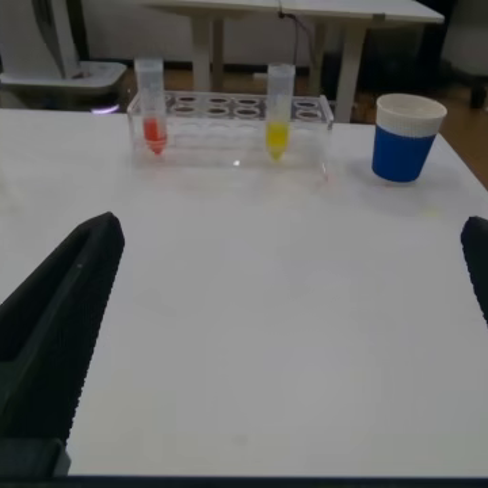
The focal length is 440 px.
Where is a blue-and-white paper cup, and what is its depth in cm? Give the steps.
Pixel: (412, 114)
Edge pixels: (406, 182), (412, 94)
Apparent size = sqrt((412 - 406)^2 + (182 - 94)^2) = 88 px
Physical size: about 10.6 cm
Distance from the camera = focal length * physical size / apparent size = 440 * 10.6 / 88 = 53.0 cm
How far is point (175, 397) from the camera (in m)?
0.299
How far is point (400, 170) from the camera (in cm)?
51.9
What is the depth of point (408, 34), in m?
3.108
